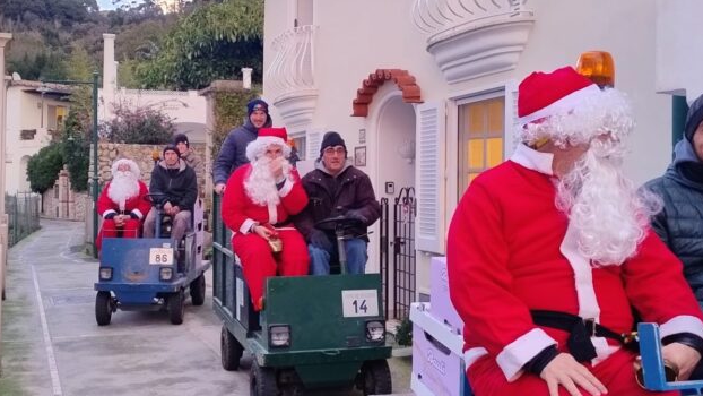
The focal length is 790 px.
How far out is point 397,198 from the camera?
353 inches

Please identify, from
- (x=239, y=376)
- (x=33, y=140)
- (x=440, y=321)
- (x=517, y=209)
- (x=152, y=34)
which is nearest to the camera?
(x=517, y=209)

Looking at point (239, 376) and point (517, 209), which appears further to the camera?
point (239, 376)

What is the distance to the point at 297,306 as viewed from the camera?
549cm

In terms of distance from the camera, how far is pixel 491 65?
6.67 m

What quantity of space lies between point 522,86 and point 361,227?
323cm

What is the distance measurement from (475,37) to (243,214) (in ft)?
7.92

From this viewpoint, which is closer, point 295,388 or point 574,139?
point 574,139

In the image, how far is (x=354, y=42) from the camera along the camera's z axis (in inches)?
383

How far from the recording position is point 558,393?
7.66 feet

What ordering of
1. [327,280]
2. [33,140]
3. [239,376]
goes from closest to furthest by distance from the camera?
[327,280] → [239,376] → [33,140]

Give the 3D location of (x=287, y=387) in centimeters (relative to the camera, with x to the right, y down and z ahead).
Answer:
(-50, 147, 616)

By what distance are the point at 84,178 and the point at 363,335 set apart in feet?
84.1

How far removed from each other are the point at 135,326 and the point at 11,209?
13912 millimetres

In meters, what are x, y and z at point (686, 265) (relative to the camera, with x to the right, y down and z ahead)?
(1.32, 0.26, 3.17)

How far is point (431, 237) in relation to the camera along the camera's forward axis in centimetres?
782

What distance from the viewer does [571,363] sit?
7.82ft

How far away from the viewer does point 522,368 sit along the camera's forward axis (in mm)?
2396

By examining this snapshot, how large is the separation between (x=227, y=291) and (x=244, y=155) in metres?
1.27

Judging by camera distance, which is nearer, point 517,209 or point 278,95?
point 517,209

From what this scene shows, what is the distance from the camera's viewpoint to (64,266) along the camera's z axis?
50.4 feet

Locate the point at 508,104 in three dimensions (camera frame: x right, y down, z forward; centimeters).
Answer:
(127, -76, 645)

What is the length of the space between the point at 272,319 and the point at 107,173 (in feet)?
57.2
